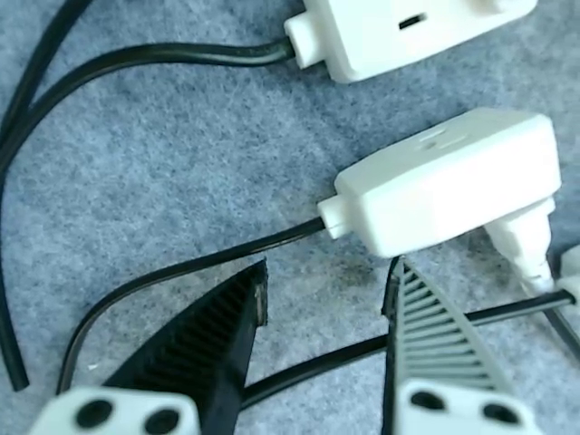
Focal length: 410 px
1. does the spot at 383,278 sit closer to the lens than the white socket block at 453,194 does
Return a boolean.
false
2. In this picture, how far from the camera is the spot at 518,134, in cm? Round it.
9 centimetres
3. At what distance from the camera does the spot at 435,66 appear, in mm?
115 millimetres
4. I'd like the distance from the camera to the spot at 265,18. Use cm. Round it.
11 centimetres
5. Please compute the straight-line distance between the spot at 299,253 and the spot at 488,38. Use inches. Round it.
3 inches
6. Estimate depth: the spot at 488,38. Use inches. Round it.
4 inches
